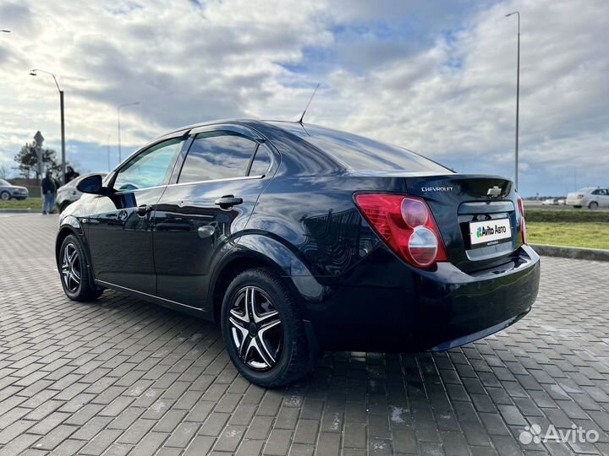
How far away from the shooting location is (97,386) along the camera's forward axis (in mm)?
2830

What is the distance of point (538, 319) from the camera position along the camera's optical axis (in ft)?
14.3

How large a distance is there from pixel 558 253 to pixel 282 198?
25.0 feet

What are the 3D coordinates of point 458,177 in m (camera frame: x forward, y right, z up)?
(2.52, 0.85, 0.28)

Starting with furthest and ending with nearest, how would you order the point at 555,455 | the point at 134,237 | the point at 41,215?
the point at 41,215
the point at 134,237
the point at 555,455

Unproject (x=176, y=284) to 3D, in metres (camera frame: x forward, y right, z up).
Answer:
(3.38, -0.96, -0.42)

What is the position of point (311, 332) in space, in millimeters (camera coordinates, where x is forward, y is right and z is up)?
(2518, 40, -581)

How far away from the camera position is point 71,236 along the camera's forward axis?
4.71 m

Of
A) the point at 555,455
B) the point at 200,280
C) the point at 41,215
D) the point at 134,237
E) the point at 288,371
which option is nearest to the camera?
the point at 555,455

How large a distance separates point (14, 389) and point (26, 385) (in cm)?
7

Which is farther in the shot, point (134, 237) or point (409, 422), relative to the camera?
point (134, 237)

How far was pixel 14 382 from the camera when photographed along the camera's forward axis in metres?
2.89

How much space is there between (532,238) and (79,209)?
9.95 metres

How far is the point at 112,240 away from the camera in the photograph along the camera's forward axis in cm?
399

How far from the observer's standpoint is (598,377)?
3.05m

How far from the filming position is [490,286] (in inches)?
96.7

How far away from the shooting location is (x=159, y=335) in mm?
3779

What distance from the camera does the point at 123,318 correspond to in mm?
4227

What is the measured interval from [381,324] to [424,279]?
1.07ft

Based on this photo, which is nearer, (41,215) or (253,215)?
(253,215)

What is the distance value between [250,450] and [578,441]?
5.34 feet

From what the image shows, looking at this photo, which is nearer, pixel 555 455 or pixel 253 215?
pixel 555 455

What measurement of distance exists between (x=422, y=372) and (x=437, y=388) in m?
0.23
